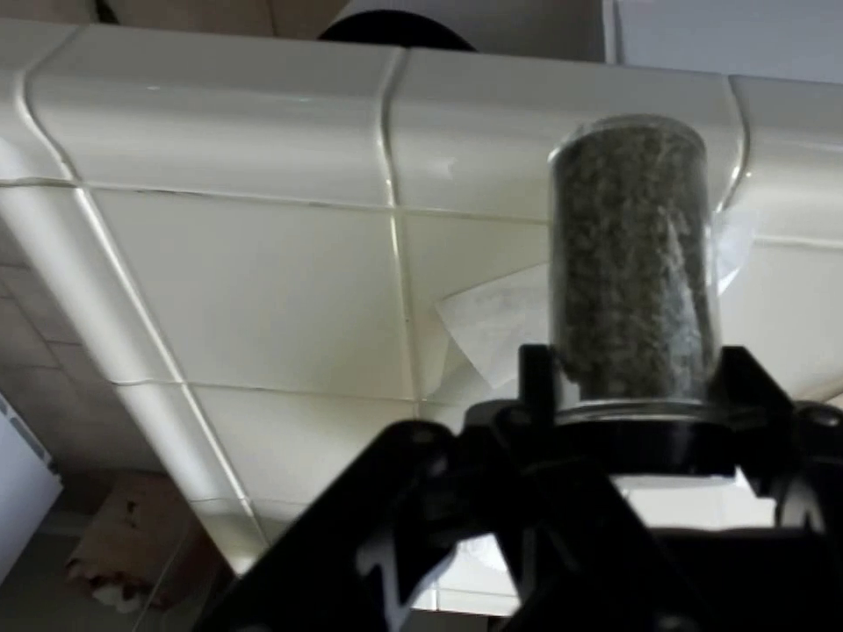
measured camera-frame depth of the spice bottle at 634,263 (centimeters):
13.9
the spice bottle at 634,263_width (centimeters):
3.7
